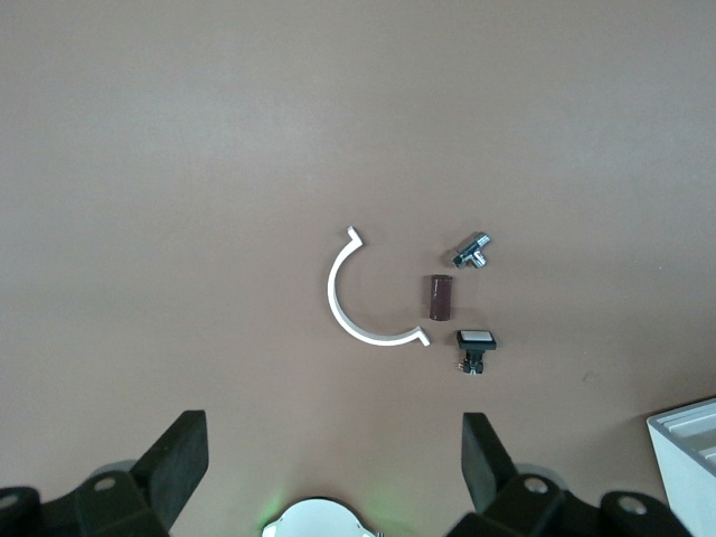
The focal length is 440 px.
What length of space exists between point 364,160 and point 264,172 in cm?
13.9

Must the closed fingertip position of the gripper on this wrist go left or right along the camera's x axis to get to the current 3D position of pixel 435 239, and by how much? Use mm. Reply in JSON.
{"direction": "right", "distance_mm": 114}

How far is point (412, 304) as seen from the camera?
628 mm

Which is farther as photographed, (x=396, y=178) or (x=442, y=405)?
(x=442, y=405)

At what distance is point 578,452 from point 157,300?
0.68m

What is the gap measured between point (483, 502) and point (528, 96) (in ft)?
1.85

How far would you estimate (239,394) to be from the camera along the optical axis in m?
0.67

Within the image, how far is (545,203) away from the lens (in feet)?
1.94

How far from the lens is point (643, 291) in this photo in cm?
61.2

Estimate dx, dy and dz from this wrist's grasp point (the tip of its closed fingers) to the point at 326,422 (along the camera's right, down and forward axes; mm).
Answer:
(-45, 169, 508)

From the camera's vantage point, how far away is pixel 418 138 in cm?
58.2

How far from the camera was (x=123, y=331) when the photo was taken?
2.155 feet

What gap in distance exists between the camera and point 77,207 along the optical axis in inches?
24.44

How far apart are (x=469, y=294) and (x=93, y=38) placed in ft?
2.03

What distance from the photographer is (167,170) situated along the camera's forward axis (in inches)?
23.81

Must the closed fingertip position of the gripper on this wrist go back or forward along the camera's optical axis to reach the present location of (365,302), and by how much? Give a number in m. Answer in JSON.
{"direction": "forward", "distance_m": 0.466}

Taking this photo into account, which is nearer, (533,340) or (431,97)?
(431,97)

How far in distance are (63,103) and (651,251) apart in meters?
0.84

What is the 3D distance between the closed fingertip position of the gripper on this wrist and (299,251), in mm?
472

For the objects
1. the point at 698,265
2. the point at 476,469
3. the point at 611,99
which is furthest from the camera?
the point at 698,265

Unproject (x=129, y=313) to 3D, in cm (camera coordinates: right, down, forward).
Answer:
(-35.1, 6.1, 65.1)

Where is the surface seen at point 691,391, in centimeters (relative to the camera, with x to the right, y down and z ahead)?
(49.2, 17.5, 64.0)

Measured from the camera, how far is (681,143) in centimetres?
56.9

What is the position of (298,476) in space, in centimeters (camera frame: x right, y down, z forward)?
(-10.2, 32.6, 69.4)

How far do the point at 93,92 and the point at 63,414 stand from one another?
498 millimetres

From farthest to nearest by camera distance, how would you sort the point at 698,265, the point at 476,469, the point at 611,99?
1. the point at 698,265
2. the point at 611,99
3. the point at 476,469

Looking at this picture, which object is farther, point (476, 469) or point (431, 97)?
point (431, 97)
